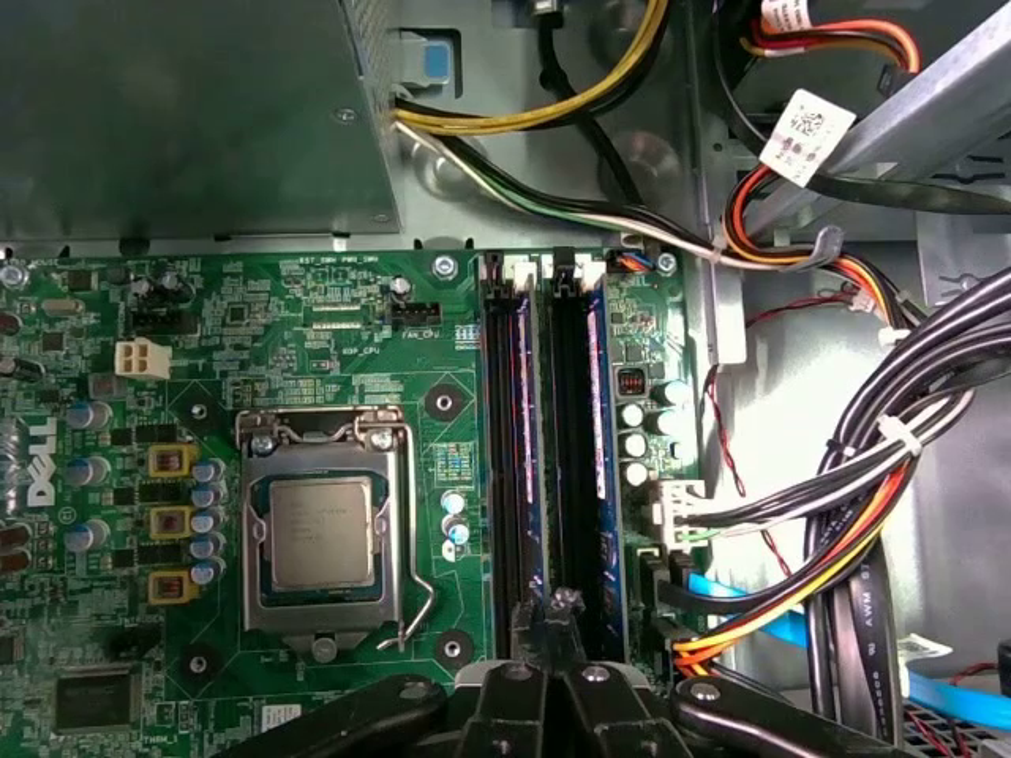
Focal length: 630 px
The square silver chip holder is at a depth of 185 mm.
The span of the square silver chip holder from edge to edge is 50 mm.
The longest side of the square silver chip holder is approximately 72 mm.
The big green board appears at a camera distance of 198 mm.
